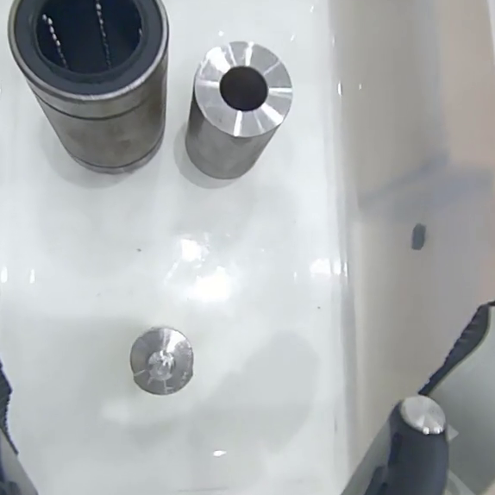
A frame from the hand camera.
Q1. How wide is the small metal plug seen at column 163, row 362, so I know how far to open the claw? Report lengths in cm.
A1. 2.3 cm

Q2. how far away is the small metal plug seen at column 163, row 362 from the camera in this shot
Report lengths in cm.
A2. 15.0 cm

